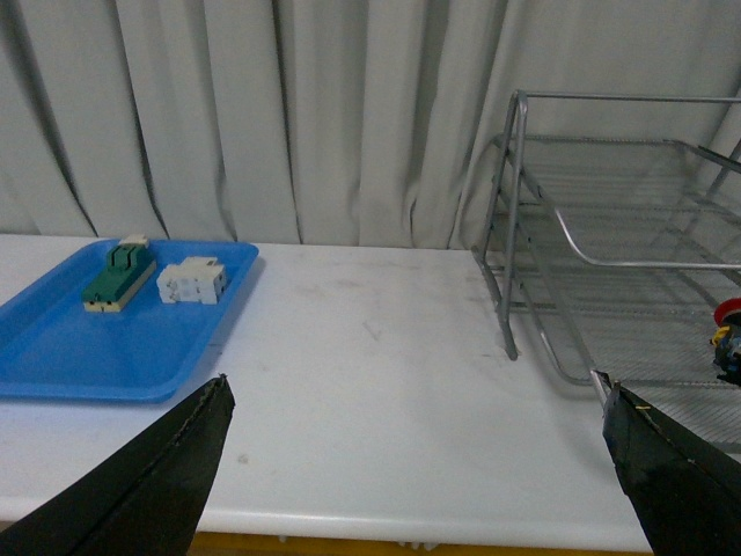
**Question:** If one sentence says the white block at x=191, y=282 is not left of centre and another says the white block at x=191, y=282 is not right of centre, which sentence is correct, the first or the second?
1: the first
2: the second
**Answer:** 2: the second

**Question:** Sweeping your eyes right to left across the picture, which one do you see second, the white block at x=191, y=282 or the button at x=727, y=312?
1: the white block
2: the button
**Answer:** 1: the white block

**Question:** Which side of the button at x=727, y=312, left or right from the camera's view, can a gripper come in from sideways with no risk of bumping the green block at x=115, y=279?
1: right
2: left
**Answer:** 1: right

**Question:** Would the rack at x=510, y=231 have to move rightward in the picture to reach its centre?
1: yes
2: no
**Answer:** 2: no

